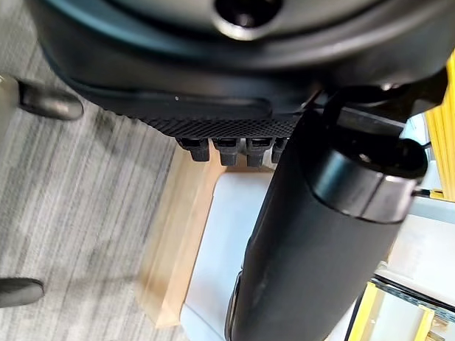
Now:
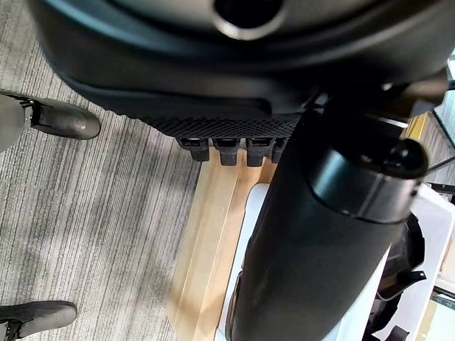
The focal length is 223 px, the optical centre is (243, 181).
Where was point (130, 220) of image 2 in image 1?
[101, 203]
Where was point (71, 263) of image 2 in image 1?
[39, 242]
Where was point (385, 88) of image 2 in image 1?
on the gripper
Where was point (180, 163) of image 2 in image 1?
[152, 151]
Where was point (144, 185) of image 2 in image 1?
[116, 170]
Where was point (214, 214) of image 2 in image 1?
[184, 199]
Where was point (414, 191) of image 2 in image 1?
on the gripper
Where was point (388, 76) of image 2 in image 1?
on the gripper
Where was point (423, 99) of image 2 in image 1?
on the gripper
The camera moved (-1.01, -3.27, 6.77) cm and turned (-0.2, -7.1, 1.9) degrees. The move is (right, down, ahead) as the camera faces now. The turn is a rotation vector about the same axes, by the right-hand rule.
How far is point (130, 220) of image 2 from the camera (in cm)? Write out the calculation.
Match in image 1: (101, 203)
Lens distortion: small
With the camera's turn undone = (101, 203) rotated by (0.2, 7.1, -1.9) degrees = (138, 205)
Shift in y = 205 - 220 = -15 px
Pixels from centre = 205 - 181 = 24 px
Depth = (focal length × move down - pixels from centre × move ahead) / shift = (223 × (-3.27) - 24 × 6.77) / (-15) = (-729.21 - 162.48) / (-15) = -891.69 / (-15) = 59.4 cm
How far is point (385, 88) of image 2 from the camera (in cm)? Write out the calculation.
Match in image 1: it moves with the camera, so can't triangulate
Depth by eye ≈ 5.8 cm
